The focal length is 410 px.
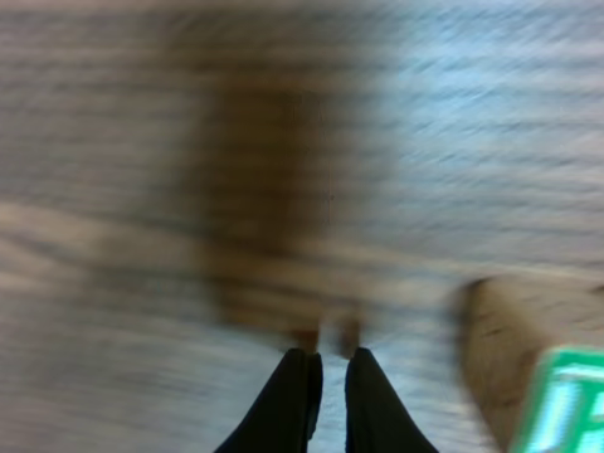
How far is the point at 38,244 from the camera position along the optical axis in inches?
3.90

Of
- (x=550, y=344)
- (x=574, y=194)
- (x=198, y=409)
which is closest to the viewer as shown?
(x=550, y=344)

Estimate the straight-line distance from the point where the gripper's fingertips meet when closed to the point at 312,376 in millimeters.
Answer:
7

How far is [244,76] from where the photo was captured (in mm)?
87

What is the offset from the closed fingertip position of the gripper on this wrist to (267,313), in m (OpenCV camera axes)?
(-0.012, -0.013, 0.006)

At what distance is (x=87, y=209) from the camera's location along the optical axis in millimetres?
96

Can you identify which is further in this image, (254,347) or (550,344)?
(254,347)

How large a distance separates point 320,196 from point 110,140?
48 millimetres

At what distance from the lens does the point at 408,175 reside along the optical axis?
0.090m

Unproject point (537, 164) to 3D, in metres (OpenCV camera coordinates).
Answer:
(0.052, -0.014, 0.088)

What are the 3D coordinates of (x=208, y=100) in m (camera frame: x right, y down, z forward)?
(-0.020, -0.027, 0.088)

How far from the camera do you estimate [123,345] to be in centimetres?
10.5

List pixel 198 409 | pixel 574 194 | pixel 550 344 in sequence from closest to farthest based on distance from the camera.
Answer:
pixel 550 344 < pixel 574 194 < pixel 198 409

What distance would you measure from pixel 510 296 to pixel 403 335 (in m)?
0.027

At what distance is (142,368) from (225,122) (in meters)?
0.066

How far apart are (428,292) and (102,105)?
3.34 inches

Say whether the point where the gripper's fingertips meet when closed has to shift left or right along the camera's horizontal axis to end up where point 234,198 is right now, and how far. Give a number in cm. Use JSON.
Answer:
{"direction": "left", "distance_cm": 1.8}

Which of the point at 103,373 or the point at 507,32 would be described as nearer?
the point at 507,32

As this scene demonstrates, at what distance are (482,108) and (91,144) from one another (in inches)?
3.37

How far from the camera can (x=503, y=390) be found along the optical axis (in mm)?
76

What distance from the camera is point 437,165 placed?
0.089 metres

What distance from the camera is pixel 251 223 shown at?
0.311 ft

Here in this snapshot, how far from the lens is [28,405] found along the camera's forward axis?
0.111 meters

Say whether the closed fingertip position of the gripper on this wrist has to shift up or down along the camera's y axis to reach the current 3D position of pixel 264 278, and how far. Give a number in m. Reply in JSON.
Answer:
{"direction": "up", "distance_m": 0.022}

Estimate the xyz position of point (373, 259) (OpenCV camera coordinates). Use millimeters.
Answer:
(17, 8, 96)

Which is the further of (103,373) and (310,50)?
(103,373)
